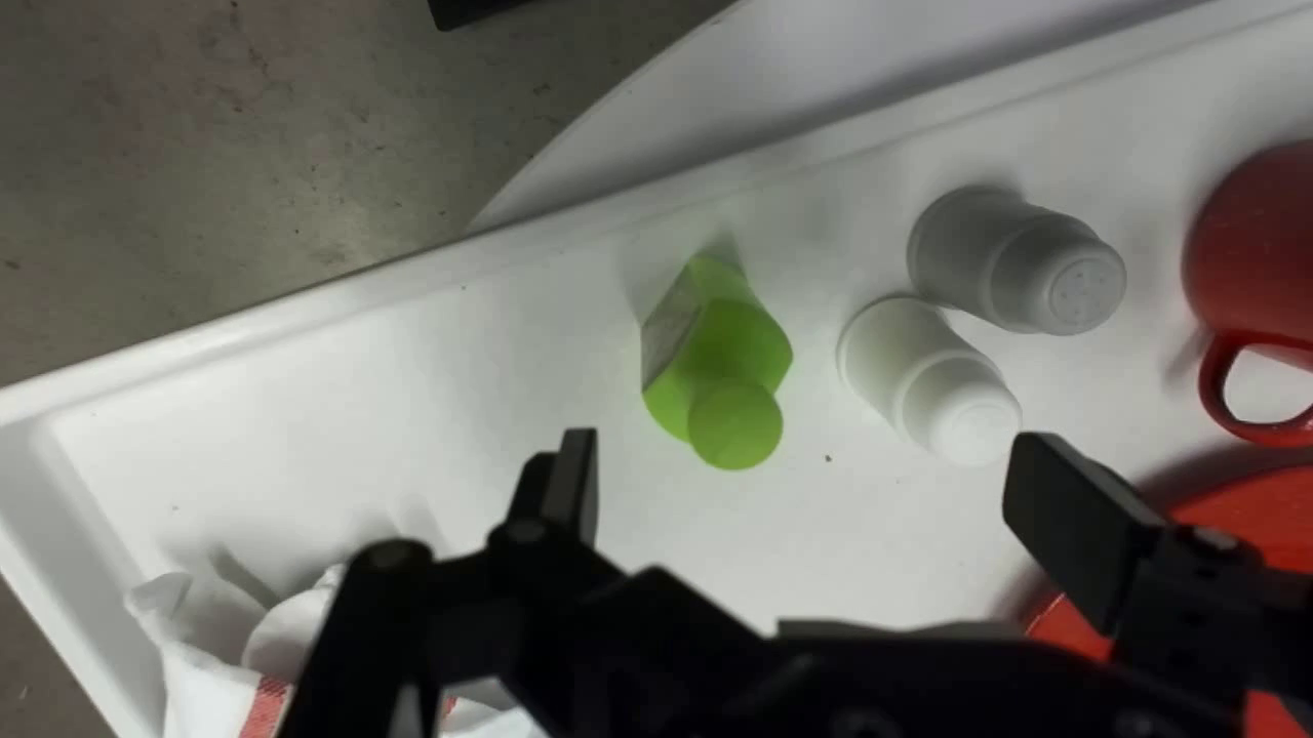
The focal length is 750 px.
In reality, the grey shaker at (1016, 262) is 4.0 cm wide.
Measured point to point, the grey shaker at (1016, 262) and the white shaker at (927, 378) are 4.1 cm apart.
